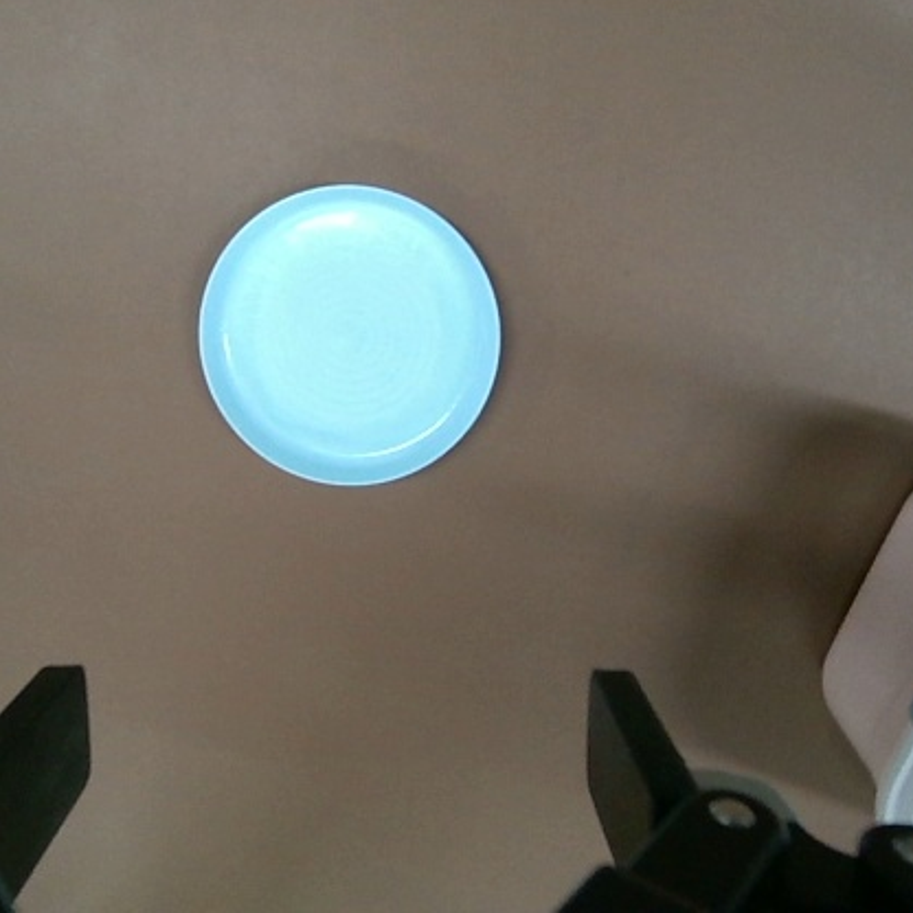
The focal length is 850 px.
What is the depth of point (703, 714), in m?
0.575
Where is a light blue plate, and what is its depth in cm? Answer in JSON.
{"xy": [347, 319], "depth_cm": 53.4}
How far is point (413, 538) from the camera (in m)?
0.563
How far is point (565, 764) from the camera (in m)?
0.587
